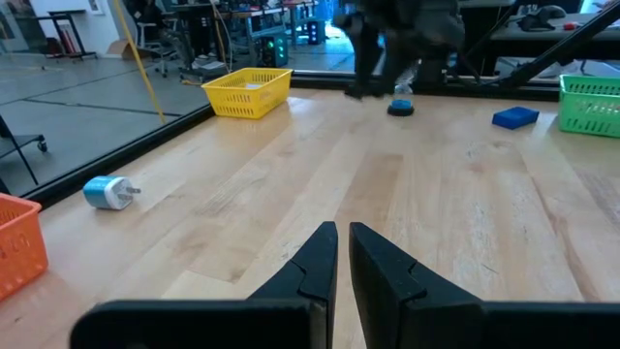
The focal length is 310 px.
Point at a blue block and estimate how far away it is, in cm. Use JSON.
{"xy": [515, 116], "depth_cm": 45.6}
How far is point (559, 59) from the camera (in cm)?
52.4
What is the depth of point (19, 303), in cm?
22.6
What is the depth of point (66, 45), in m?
5.17
